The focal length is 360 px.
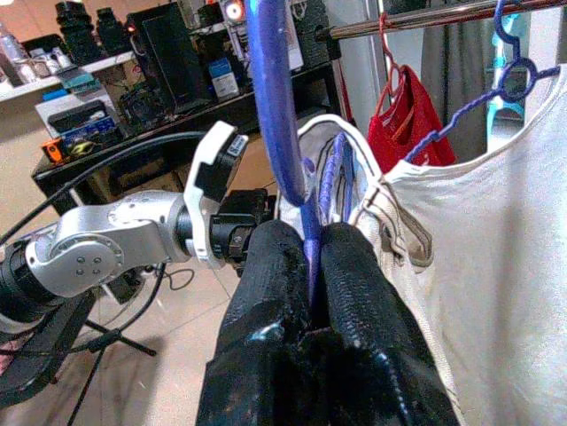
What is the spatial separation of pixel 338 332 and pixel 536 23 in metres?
0.99

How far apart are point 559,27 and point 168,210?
0.91m

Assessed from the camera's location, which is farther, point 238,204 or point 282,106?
point 238,204

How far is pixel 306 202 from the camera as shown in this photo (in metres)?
0.08

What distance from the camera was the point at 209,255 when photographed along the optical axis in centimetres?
28.2

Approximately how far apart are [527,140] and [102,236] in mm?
365

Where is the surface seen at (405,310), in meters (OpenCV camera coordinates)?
(0.024, 0.020, 0.069)

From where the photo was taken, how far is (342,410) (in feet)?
0.19

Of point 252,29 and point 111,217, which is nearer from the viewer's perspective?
point 252,29

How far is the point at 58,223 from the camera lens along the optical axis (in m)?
0.29

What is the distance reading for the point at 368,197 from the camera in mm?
137

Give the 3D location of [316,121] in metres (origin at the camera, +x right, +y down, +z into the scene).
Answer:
(0.014, -0.039, 0.157)

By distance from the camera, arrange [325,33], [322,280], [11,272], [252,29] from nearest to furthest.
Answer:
[252,29] < [322,280] < [11,272] < [325,33]

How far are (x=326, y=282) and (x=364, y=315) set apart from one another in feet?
0.04

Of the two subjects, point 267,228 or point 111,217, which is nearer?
point 267,228

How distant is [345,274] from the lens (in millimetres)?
71

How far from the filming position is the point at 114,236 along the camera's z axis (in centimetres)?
27.9

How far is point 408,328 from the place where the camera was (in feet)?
0.21

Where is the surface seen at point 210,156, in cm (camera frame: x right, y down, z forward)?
(-5.3, -3.7, 25.5)

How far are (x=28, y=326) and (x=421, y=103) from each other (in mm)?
620

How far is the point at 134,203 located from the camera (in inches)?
11.55

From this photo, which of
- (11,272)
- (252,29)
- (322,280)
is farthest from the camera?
(11,272)
